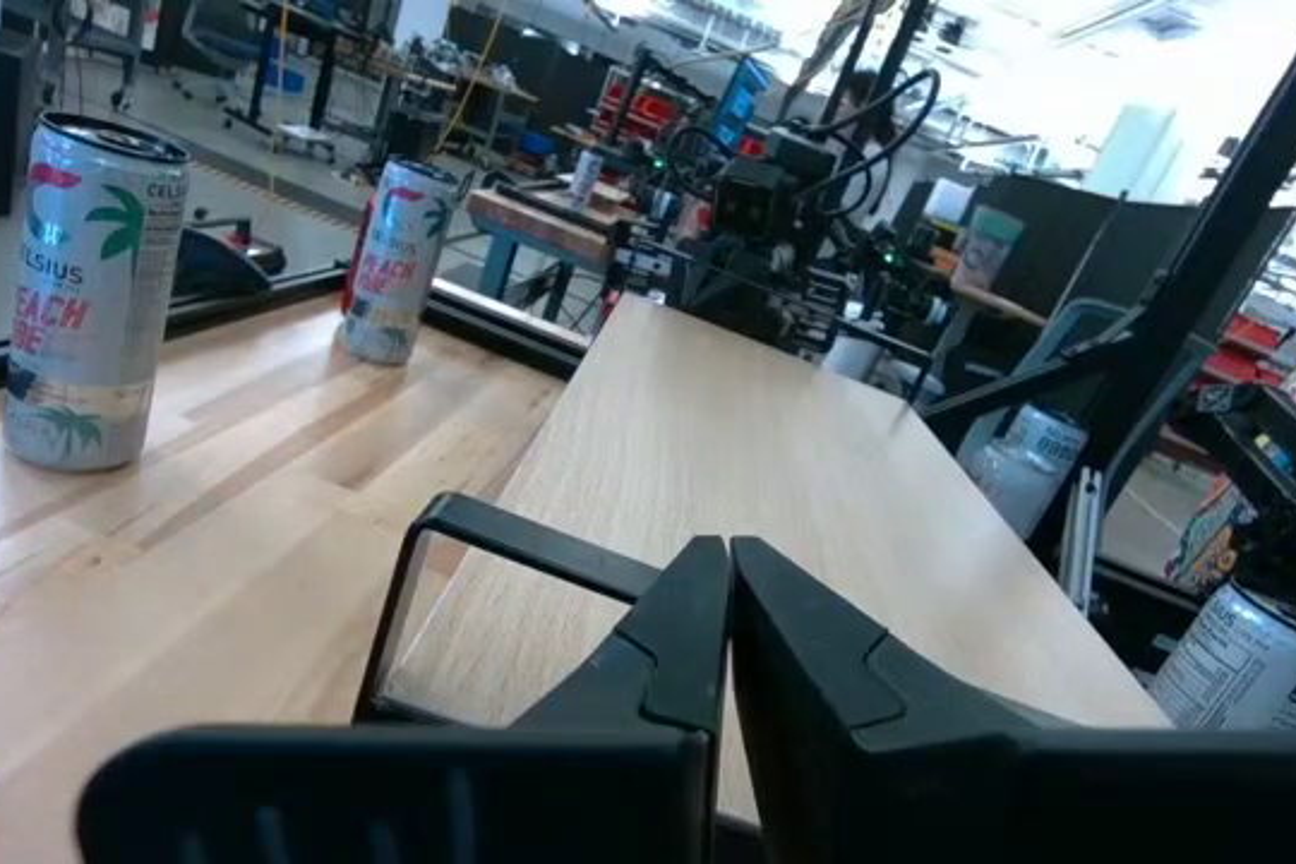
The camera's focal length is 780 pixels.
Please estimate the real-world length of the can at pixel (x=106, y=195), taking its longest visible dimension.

Approx. 16.0 cm.

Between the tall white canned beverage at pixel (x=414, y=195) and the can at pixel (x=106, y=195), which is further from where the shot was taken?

The tall white canned beverage.

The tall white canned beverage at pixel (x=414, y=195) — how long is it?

Approx. 15.3 cm.

